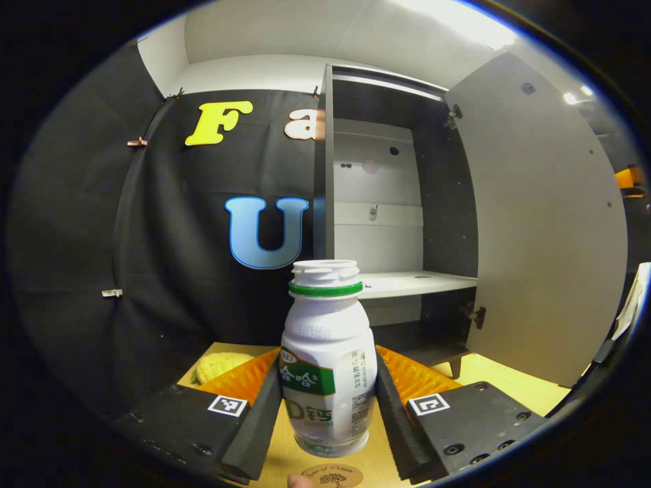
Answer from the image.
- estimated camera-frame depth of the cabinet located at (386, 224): 643 mm
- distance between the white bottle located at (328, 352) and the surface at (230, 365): 437 mm
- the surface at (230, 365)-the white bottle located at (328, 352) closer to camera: the white bottle located at (328, 352)
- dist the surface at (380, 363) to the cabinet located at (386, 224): 577 mm
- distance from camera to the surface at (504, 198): 312 mm
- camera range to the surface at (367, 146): 660 mm
